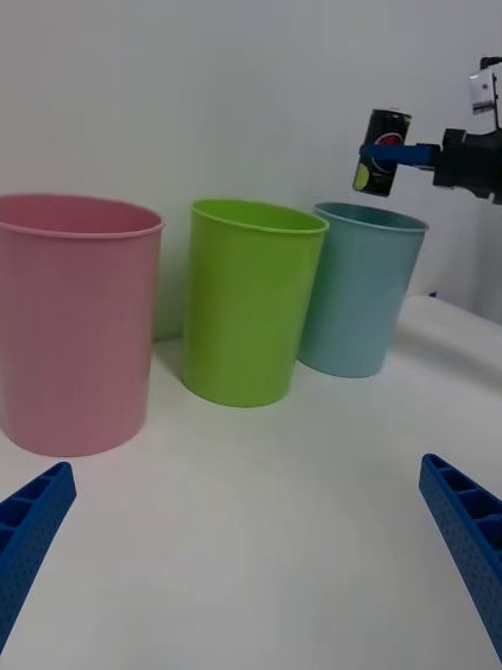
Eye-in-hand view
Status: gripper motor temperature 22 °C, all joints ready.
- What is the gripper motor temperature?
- 22 °C
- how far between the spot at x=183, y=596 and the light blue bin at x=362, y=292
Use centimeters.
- 38.9 cm
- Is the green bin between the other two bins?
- Yes, it's in the middle
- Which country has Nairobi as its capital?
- Kenya
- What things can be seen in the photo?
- Three bins, a can, a robot gripper, blue gripper fingers, a white table
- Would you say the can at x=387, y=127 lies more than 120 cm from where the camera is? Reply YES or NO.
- NO
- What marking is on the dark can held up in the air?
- It has a round logo with some red in it and a yellow-green patch near the bottom.
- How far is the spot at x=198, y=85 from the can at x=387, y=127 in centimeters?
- 22.1 cm
